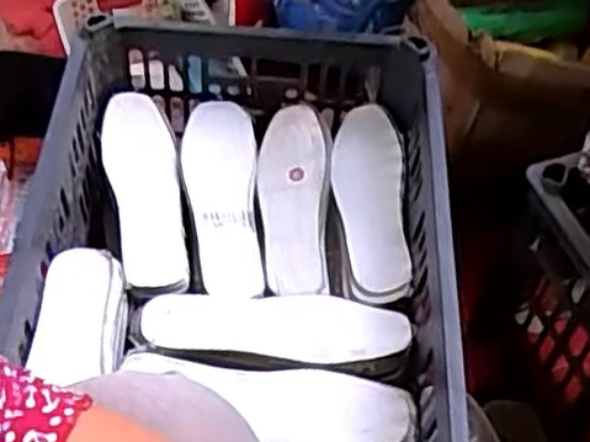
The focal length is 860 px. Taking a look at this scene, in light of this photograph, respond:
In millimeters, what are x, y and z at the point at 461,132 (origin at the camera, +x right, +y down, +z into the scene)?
(176, -94, 941)

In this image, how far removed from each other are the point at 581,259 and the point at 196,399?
455 mm

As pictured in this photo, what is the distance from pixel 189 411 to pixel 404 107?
611 millimetres

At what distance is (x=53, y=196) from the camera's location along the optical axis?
29.06 inches

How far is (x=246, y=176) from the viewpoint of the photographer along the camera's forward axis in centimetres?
84.1

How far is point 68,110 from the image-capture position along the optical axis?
0.79m

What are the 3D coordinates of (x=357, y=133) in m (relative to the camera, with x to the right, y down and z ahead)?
(0.062, -0.087, 0.874)

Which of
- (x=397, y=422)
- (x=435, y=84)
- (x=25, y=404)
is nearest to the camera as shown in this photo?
(x=25, y=404)

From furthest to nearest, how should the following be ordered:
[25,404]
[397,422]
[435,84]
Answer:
[435,84], [397,422], [25,404]

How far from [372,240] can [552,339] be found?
0.626 ft

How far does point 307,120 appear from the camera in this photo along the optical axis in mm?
888

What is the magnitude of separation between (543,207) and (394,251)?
0.447 feet

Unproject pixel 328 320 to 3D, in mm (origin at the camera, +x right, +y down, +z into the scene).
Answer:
(28, 86, 740)

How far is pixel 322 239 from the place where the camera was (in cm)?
82.8

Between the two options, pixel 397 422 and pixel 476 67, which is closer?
pixel 397 422

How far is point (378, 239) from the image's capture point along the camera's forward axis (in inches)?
32.12

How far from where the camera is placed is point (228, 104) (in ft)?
2.93

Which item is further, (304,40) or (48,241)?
(304,40)

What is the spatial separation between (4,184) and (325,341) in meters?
0.50

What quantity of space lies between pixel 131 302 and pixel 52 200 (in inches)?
4.50

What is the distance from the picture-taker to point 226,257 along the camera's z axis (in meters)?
0.79

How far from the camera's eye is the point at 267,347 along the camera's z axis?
2.360ft

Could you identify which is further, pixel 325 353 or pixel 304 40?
pixel 304 40
